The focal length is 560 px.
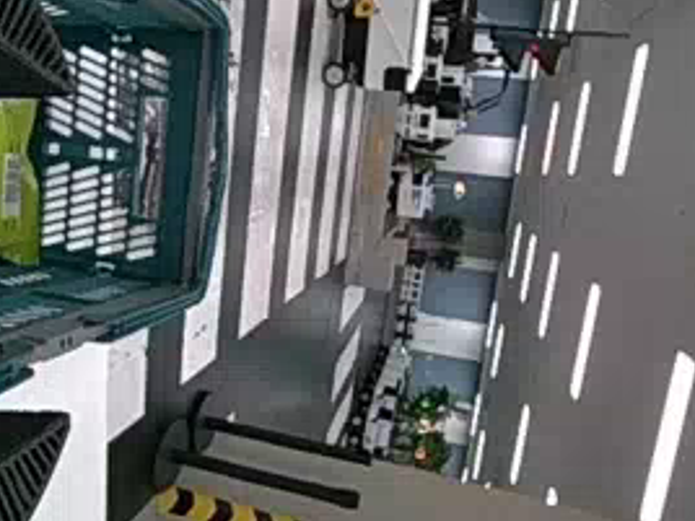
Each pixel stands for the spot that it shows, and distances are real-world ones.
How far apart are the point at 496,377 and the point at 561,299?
4697 millimetres

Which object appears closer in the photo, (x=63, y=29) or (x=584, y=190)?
(x=63, y=29)

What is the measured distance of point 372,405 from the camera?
376.09 inches

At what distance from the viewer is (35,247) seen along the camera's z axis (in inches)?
14.64

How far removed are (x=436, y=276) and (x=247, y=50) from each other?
1228.6cm

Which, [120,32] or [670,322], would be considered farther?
[670,322]

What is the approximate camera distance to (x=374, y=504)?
269.9 centimetres

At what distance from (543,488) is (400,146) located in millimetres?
5511

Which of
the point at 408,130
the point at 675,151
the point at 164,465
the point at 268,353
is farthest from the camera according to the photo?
the point at 408,130

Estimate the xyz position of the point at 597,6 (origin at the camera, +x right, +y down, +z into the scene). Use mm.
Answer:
(3334, -3433, 7928)

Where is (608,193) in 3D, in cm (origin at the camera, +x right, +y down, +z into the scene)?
(274.1, -72.3, 631.9)

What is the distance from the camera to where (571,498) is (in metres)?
5.810

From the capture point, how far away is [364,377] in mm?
10573

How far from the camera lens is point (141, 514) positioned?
2.335 metres

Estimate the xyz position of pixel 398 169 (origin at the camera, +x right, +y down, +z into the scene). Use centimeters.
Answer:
(75.9, -142.3, 893.0)

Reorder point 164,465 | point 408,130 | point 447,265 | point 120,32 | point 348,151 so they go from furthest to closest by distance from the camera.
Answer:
point 447,265, point 408,130, point 348,151, point 164,465, point 120,32

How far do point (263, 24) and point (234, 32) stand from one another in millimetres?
407

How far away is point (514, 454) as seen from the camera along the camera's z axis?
28.597 feet

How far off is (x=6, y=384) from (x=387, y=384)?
35.219 ft

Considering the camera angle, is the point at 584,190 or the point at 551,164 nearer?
the point at 584,190

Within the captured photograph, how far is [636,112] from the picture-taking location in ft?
18.865

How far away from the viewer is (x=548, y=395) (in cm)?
745.2

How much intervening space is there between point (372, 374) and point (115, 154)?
428.38 inches
